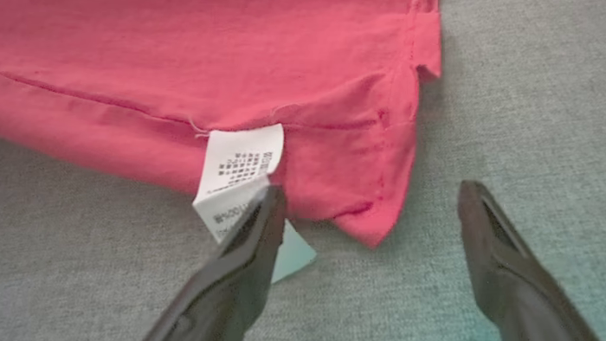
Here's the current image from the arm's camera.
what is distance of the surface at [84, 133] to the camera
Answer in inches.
Somewhere near 6.7 in.
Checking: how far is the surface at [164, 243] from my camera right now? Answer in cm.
Close to 16.0 cm.
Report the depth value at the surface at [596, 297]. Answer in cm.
10.8 cm from the camera.
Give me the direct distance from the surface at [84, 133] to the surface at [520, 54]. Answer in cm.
Around 17.9 cm.
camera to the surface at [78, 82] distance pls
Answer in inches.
It's roughly 7.5 in from the lens.
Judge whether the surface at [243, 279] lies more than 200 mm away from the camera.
Nope
